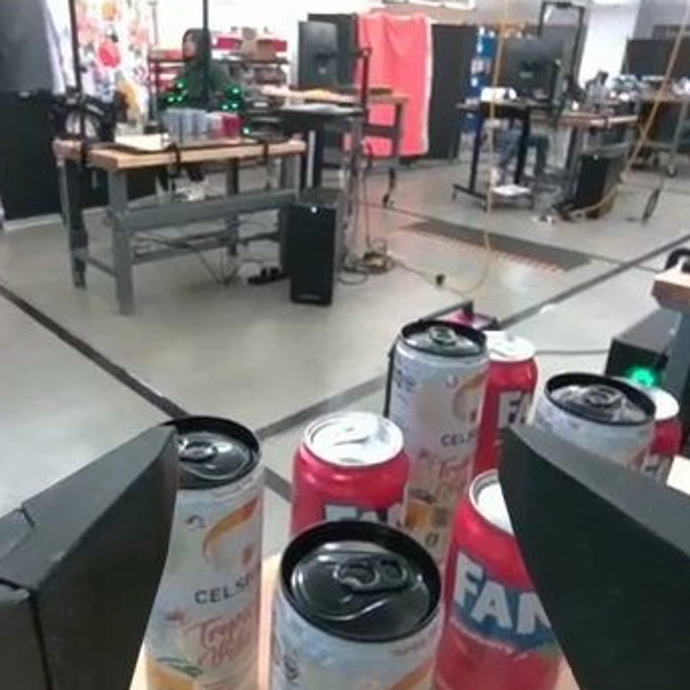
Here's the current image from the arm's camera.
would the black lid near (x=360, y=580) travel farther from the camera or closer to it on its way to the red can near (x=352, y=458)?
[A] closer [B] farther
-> B
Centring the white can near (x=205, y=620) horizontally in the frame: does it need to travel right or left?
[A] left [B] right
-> B
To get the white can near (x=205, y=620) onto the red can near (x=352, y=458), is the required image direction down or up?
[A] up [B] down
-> A
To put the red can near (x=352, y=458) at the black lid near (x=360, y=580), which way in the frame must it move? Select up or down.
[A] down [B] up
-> A
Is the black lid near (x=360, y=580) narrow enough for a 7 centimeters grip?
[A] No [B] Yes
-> B
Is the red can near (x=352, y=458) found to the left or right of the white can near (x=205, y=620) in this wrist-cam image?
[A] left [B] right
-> B
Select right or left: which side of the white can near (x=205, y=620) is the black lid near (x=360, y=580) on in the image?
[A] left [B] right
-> B
